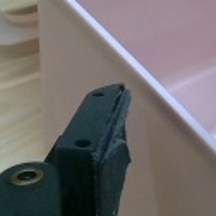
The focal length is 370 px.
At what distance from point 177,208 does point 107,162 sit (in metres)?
0.045

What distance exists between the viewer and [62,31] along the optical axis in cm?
14.1

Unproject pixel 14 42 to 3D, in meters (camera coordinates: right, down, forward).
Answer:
(-0.066, -0.048, 0.282)

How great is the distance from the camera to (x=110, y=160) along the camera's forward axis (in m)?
0.078

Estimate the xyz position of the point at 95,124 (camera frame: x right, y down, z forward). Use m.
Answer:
(-0.002, 0.003, 0.082)

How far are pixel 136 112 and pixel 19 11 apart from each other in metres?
0.246

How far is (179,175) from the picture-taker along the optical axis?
0.100 m

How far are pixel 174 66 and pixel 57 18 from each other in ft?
0.504

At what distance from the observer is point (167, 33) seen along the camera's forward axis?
252 millimetres

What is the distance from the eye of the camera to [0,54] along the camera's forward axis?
0.289m

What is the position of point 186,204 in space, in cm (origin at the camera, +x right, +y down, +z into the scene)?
(2.2, 2.7, 10.3)

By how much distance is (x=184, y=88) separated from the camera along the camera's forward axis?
0.939 ft

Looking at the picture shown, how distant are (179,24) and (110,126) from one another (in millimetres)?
186

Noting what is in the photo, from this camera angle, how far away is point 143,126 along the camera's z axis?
0.354 ft

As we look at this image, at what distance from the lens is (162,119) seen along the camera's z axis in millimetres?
97

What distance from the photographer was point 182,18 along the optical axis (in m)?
0.249
